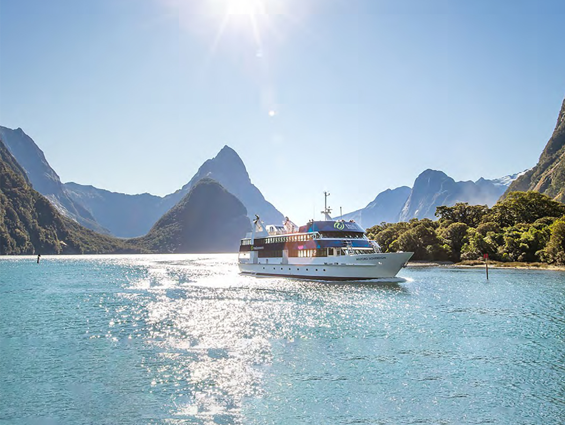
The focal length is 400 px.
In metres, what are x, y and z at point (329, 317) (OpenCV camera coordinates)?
(4.91, 10.91, 41.22)

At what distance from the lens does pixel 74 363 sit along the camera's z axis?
25.6m

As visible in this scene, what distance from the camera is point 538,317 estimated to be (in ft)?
132

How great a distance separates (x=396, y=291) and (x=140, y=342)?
41.3m

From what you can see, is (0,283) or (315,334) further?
(0,283)

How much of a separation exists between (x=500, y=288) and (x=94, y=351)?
61.4 m

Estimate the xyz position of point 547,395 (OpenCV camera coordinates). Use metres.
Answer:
(13.34, 9.22, 19.95)

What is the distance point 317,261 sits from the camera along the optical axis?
7438cm

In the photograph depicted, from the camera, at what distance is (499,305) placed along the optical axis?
48438 mm

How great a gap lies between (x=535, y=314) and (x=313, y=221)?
41554 millimetres

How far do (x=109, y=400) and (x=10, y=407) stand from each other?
441 centimetres

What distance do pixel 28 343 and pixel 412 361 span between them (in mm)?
28677

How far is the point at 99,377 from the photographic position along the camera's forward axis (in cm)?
2289

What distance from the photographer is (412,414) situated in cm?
1780

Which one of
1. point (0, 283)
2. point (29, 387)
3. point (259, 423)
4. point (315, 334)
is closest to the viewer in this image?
point (259, 423)

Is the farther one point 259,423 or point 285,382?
point 285,382

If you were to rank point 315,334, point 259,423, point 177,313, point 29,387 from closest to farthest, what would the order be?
point 259,423, point 29,387, point 315,334, point 177,313

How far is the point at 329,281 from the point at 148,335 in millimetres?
44383

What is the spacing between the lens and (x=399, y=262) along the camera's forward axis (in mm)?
67250

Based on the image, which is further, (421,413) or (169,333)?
(169,333)

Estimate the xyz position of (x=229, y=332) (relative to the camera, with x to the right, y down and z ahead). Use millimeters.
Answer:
(-4544, 10363, 34250)

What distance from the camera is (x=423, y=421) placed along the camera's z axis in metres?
17.0

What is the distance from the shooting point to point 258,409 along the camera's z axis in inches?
726
